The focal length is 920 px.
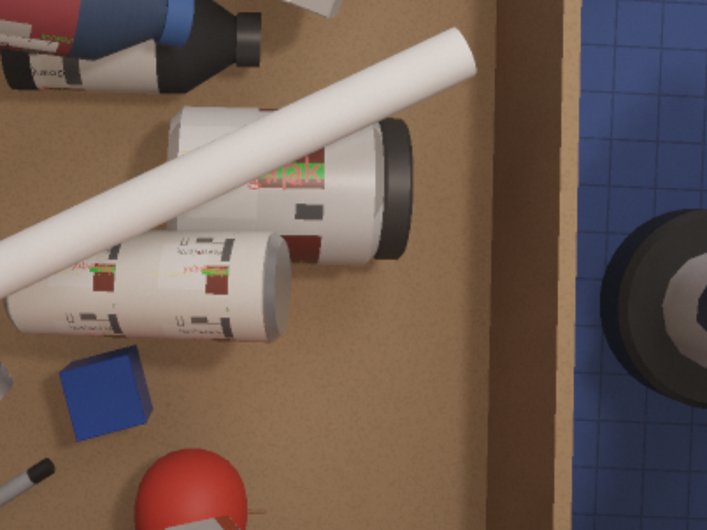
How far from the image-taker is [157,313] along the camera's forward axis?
16.71 inches

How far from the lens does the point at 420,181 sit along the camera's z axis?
0.547 meters

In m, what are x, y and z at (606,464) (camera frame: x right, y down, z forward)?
(0.148, 0.117, 0.573)

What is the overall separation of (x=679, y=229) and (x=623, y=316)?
0.058m

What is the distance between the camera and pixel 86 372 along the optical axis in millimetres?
493

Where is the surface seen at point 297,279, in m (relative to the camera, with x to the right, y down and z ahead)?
(-0.033, 0.009, 0.542)

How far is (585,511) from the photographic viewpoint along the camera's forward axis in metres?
0.573

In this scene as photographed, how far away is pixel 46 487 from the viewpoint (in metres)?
0.532

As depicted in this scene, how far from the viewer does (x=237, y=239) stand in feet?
1.409

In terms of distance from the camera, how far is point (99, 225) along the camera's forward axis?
40.7cm

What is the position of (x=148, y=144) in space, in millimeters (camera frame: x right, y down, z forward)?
(-120, -70, 527)

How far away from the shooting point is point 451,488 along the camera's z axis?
22.03 inches

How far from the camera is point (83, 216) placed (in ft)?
1.337
